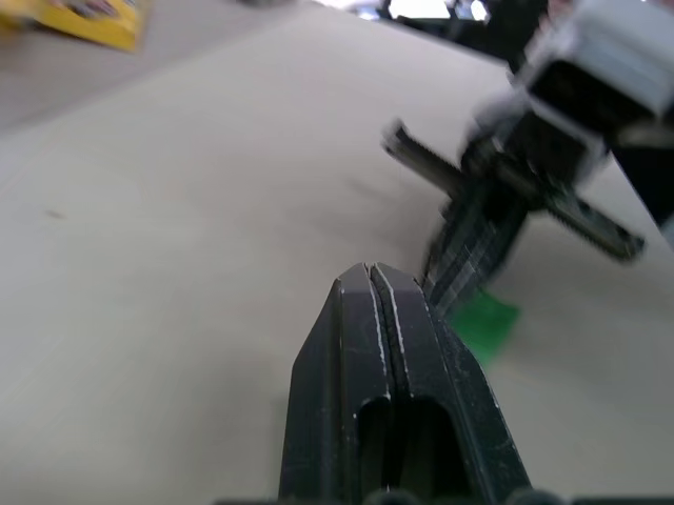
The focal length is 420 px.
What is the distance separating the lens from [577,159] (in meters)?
0.171

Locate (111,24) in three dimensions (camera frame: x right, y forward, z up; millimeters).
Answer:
(-183, 331, 183)

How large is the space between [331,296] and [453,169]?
0.154 meters

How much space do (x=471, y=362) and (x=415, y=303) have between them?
0.014 metres

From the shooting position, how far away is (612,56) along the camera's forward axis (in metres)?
0.138

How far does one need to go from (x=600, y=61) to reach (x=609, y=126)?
0.028 m

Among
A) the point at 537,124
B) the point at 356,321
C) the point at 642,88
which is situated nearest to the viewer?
the point at 356,321

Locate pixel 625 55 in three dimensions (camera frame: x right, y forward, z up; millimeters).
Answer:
(96, 137, 66)

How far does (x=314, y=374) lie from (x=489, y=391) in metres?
0.027

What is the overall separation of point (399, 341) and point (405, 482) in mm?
21

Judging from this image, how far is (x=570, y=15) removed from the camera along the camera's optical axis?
0.472 feet

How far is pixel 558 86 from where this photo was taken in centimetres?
15.5

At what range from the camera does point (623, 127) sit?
0.499ft

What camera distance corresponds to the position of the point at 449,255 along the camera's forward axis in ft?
0.577

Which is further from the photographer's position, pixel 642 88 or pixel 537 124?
pixel 537 124

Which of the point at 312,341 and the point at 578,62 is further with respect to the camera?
the point at 578,62

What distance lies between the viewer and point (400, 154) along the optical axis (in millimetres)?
220

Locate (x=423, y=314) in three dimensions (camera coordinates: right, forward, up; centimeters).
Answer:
(1.5, 7.1, -1.1)

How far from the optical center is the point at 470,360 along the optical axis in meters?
0.066

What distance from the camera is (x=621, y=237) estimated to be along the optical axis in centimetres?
18.5

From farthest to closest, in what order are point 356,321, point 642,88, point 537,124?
1. point 537,124
2. point 642,88
3. point 356,321

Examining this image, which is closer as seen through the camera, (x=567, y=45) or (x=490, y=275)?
(x=567, y=45)

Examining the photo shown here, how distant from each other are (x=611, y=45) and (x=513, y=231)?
0.253 ft
